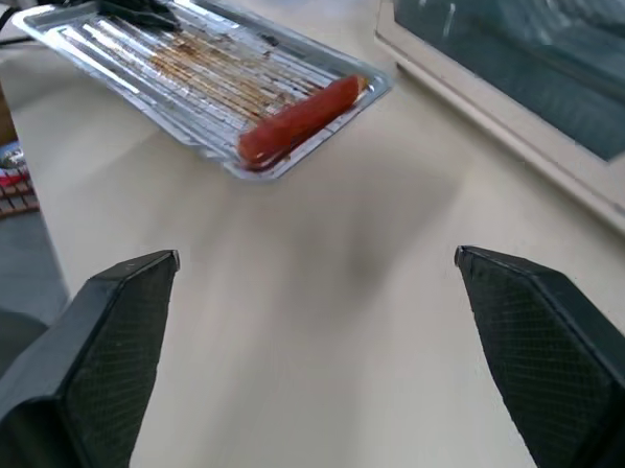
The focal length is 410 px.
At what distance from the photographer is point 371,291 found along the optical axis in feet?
0.74

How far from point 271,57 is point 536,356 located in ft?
0.81

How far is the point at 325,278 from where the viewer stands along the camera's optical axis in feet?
0.76

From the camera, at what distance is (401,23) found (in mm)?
334

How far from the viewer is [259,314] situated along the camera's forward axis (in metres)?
0.21

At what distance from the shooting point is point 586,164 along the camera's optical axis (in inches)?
9.88

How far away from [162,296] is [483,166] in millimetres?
272

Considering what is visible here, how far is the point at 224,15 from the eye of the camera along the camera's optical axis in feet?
1.01

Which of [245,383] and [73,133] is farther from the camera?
[73,133]

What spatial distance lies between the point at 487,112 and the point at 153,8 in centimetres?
25.7

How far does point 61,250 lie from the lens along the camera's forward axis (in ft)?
0.80

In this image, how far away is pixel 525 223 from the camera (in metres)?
0.26

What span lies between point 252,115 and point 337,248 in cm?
9.0

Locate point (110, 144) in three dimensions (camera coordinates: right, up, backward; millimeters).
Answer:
(-158, 70, -317)

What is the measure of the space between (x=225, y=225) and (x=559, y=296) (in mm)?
213

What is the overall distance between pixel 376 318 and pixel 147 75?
0.666 feet

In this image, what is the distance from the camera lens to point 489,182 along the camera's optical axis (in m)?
0.29

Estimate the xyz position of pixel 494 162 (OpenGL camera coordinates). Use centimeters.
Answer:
(13.4, 5.3, -30.5)

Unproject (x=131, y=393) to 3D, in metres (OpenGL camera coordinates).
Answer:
(-0.032, -0.028, -0.073)

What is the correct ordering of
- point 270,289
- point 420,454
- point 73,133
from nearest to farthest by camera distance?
1. point 420,454
2. point 270,289
3. point 73,133

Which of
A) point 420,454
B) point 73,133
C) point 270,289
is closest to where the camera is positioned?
point 420,454

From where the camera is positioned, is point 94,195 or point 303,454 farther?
point 94,195
